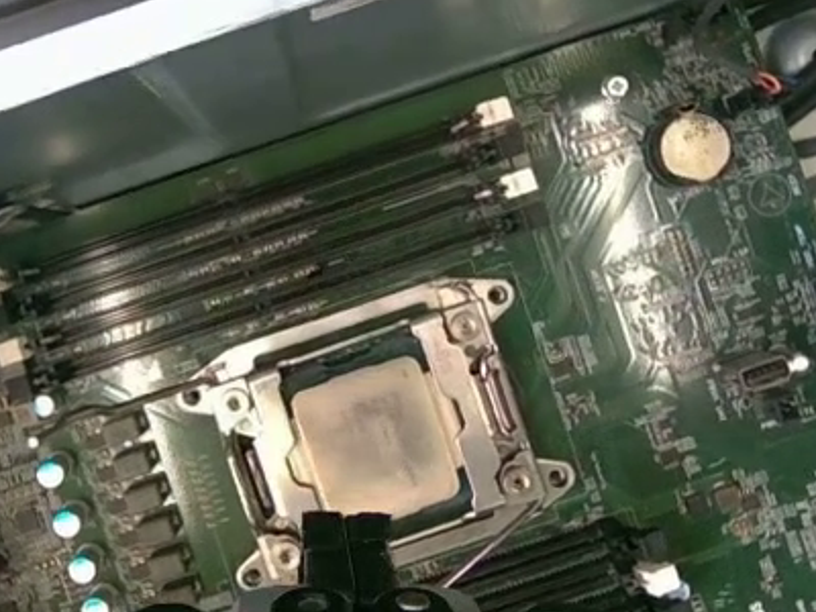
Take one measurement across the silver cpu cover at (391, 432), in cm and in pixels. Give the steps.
True size ≈ 8.3 cm
Endpoints: (237, 484), (513, 392)
Apparent size = √((513 − 237)² + (484 − 392)²) = 291 px
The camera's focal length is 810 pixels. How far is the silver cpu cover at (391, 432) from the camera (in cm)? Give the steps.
Depth = focal length × true size / apparent size = 810 × 8.3 / 291 = 23.1 cm
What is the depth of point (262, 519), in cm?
23.4
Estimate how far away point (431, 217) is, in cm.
23.4
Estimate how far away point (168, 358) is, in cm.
23.8
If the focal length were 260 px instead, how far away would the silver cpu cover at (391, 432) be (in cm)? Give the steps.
Depth = focal length × true size / apparent size = 260 × 8.3 / 291 = 7.4 cm
